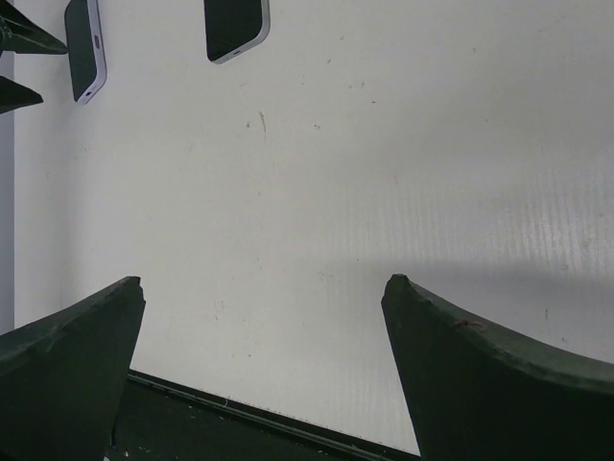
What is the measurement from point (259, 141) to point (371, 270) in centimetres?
14.3

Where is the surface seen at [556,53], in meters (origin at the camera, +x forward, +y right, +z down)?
(0.219, 0.124, -0.088)

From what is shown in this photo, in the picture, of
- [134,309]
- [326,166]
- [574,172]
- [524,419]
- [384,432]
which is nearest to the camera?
[524,419]

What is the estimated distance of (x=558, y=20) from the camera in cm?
21.9

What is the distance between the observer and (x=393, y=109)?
270 mm

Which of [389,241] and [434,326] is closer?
[434,326]

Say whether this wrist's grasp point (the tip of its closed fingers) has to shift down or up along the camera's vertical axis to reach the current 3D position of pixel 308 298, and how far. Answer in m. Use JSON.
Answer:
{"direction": "down", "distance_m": 0.031}

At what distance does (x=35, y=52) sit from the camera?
16.71 inches

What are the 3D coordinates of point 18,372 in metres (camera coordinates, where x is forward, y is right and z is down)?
(0.070, -0.052, 0.026)

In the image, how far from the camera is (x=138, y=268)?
1.455 feet

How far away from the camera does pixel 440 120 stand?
252 mm

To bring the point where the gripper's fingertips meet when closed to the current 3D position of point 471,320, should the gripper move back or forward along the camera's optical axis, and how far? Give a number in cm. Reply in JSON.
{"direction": "back", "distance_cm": 4.5}

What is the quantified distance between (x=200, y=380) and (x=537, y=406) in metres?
0.355

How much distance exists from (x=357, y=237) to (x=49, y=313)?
0.546 m

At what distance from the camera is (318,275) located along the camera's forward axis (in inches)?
11.87

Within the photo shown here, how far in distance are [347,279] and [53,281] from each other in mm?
512

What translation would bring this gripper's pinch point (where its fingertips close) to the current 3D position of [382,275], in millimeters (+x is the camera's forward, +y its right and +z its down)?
(124, 64, 10)

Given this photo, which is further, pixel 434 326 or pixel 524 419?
pixel 434 326

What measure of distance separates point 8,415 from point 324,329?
242 mm

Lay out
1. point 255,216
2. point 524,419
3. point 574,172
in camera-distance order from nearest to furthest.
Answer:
point 524,419
point 574,172
point 255,216

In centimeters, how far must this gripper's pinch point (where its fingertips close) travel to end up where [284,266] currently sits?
17.2

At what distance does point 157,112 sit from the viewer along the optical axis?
42.7 centimetres

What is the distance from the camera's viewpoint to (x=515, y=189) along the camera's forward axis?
0.747ft

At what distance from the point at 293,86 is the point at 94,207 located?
0.337 metres

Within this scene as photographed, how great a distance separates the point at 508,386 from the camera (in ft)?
0.250

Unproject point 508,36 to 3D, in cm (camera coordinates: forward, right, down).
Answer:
(23.2, 10.7, -10.3)
